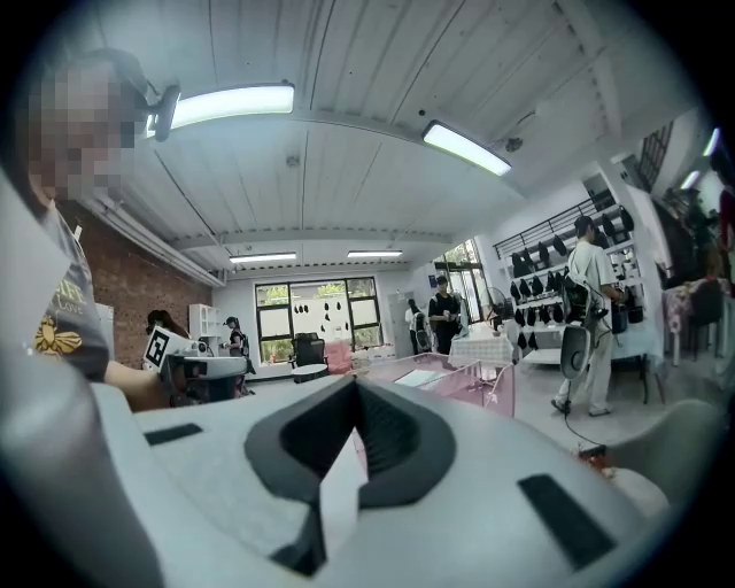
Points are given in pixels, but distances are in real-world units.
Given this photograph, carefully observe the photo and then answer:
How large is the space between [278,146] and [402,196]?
175.2 cm

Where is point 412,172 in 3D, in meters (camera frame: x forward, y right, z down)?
(1.857, 0.677, -1.508)

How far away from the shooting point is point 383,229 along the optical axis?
3199 mm

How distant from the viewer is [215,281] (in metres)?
3.361

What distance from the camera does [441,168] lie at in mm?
1769

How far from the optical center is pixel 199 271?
105.10 inches

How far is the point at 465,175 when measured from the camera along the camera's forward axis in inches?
73.64

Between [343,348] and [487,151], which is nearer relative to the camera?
[487,151]

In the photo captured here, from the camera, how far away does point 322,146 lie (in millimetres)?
1381

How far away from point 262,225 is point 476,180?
3.313 meters

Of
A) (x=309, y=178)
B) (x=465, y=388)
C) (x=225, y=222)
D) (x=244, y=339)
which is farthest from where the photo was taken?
(x=244, y=339)

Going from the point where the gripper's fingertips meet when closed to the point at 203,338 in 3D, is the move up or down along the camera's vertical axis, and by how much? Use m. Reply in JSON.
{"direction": "down", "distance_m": 0.914}

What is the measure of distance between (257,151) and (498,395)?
7.360ft

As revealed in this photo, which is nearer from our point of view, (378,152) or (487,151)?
(487,151)

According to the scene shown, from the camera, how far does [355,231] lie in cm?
311.2

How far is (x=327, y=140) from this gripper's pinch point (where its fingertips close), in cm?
196.7

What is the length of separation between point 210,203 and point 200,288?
2547 mm

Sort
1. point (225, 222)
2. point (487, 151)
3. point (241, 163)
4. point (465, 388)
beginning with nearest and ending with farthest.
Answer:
point (465, 388), point (487, 151), point (241, 163), point (225, 222)

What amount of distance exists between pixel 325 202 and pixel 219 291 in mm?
3743

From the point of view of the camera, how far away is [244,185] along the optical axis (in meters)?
1.618

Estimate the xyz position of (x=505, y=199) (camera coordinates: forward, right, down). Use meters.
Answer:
(2.346, 2.660, -1.706)

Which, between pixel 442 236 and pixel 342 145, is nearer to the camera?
pixel 342 145

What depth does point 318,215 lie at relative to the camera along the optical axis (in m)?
2.511

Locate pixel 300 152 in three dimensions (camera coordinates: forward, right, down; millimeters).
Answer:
(1399, -579, -1411)

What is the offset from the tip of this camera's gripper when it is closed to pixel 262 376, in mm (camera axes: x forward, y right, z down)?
(3653, -2380, 2002)

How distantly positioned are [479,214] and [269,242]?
156.19 inches

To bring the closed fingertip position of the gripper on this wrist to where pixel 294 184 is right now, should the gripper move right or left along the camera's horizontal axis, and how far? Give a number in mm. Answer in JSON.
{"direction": "left", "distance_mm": 758}
